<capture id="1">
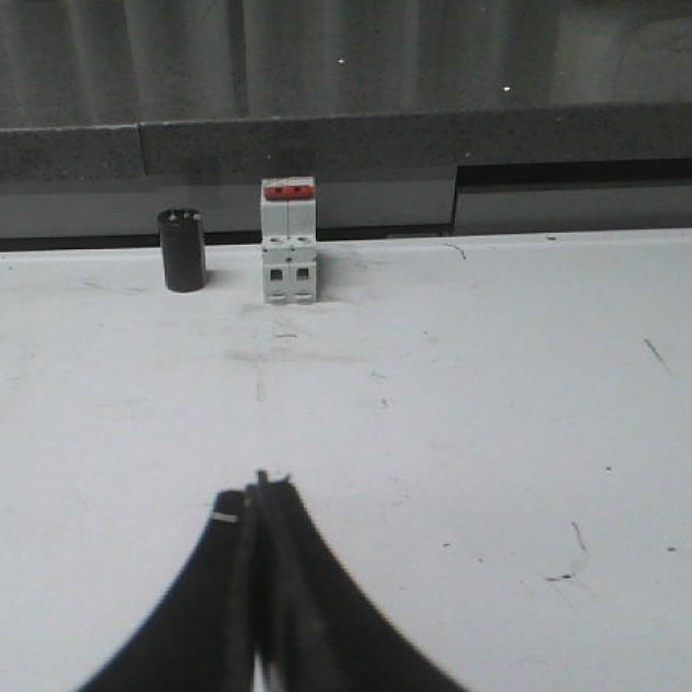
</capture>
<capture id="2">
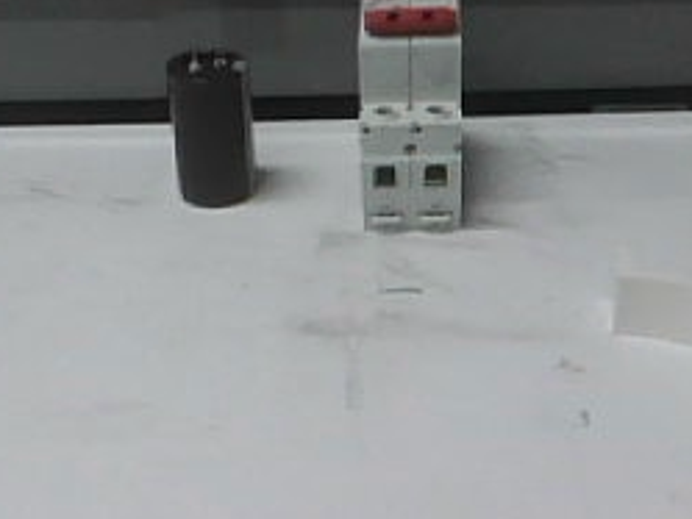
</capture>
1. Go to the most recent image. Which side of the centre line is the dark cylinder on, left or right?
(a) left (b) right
(a)
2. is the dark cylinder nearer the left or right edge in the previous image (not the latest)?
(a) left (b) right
(a)
